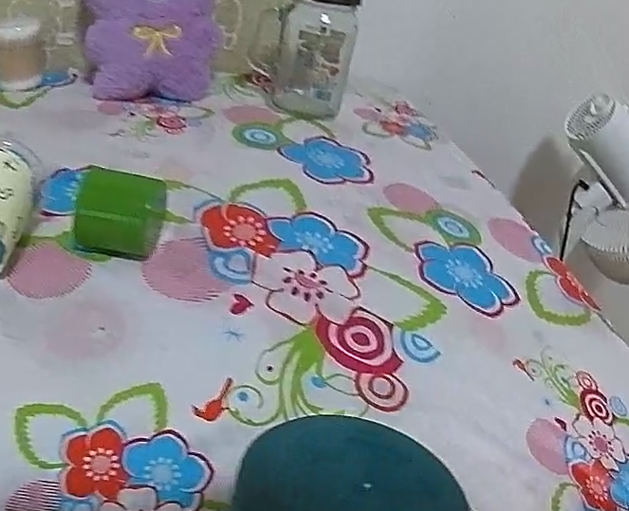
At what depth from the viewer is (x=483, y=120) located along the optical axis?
85.5cm

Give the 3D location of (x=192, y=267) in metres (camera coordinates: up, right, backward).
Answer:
(-0.007, -0.076, -0.359)

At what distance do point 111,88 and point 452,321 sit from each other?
0.40m

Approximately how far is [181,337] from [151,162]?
0.679ft

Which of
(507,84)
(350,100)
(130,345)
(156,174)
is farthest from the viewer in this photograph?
(507,84)

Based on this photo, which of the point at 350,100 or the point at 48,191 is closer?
the point at 48,191

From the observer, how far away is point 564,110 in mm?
884

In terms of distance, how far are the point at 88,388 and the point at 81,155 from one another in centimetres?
25.9

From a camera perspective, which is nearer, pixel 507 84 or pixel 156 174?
pixel 156 174

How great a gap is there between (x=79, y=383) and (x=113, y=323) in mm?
46

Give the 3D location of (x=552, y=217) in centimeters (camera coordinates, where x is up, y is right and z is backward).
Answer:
(8.9, 44.2, -102.7)

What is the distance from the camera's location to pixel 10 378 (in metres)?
0.26

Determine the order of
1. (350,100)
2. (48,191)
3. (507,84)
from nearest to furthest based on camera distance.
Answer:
(48,191) → (350,100) → (507,84)

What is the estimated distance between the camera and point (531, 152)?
919 millimetres

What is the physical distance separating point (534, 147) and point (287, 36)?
1.721 ft

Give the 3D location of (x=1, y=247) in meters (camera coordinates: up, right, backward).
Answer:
(0.011, -0.173, -0.295)

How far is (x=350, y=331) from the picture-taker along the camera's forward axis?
0.34 meters

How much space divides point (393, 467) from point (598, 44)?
90.9cm

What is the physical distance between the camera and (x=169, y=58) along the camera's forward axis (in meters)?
0.55

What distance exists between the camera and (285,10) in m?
0.56

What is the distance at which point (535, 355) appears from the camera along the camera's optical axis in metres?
0.37

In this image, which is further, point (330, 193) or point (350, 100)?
point (350, 100)

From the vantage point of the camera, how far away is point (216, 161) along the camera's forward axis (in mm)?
484
